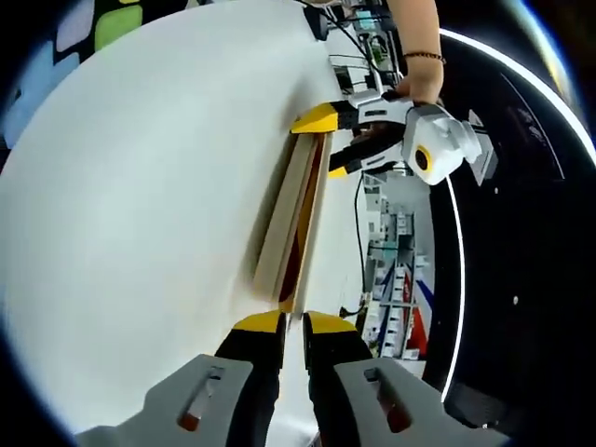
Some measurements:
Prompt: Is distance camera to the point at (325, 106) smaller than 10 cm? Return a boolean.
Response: false

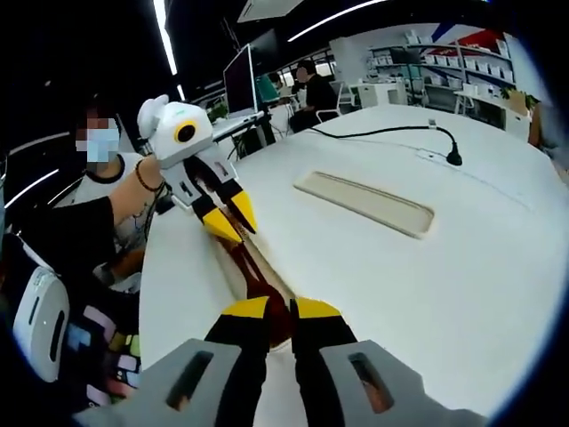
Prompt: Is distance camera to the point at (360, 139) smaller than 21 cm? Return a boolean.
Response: false

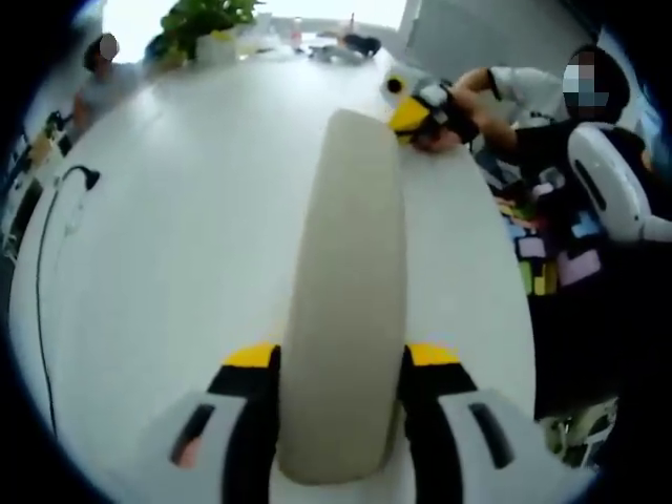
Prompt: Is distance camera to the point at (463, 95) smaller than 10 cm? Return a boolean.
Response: false

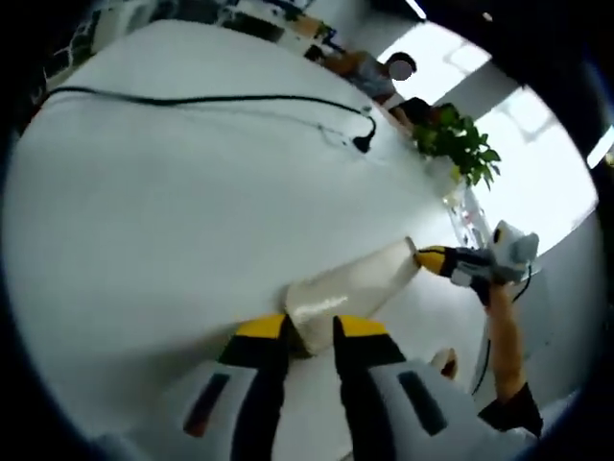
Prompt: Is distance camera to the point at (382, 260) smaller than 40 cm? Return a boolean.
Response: true

